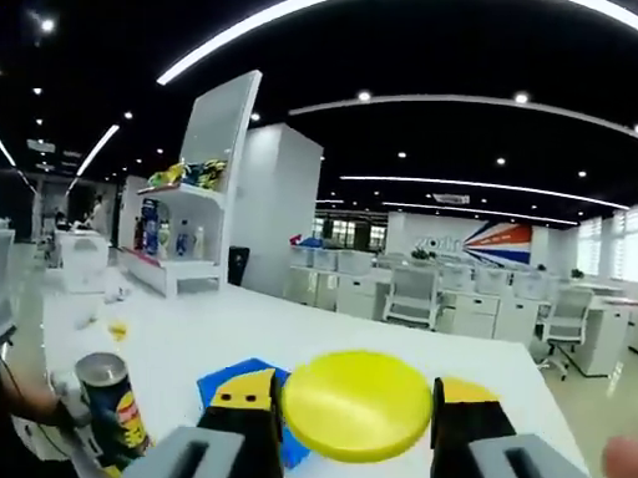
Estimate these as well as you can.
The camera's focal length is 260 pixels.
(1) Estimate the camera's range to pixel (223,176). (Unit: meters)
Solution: 1.393m, roughly.
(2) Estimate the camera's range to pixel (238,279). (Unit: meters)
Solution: 2.734m, roughly.
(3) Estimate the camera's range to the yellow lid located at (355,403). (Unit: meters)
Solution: 0.083m, roughly.
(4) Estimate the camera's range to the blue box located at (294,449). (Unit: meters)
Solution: 0.285m, roughly.
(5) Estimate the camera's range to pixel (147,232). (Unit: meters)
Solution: 1.287m, roughly.
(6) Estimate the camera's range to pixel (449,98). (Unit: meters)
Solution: 2.273m, roughly.
